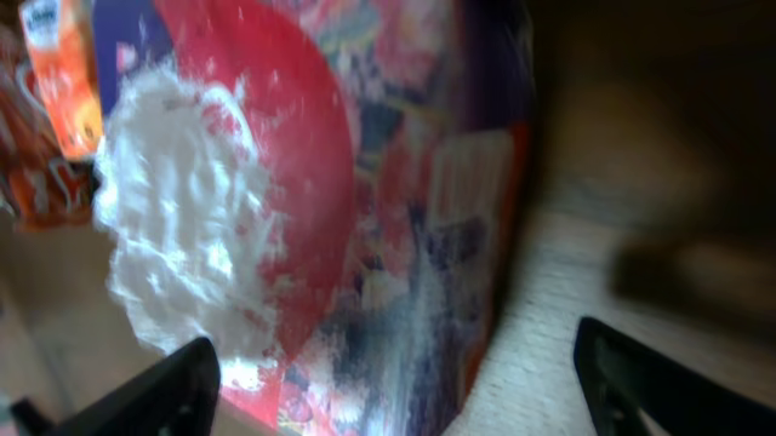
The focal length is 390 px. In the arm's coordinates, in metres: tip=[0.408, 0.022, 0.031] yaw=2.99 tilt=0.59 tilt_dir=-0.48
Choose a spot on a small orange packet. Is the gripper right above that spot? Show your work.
Small orange packet: pixel (55, 18)
Going straight down, the gripper lands at: (383, 360)
Error right in the picture: about -0.171 m
Error up in the picture: about 0.097 m
Picture right, in the arm's axes = (cos(yaw), sin(yaw)) = (cos(2.99), sin(2.99)) = (-0.989, 0.151)
Picture up, in the arm's axes = (-sin(yaw), cos(yaw)) = (-0.151, -0.989)
Move = error right * picture right + error up * picture up = -0.171 * (-0.989, 0.151) + 0.097 * (-0.151, -0.989) = (0.154, -0.122) m
Target = tip + move = (0.408, 0.022) + (0.154, -0.122) = (0.562, -0.100) m
Distance to move = sqrt(0.154^2 + (-0.122)^2) = 0.196 m
Lined up (within 0.02 m)? 0.196 >= 0.02, so no
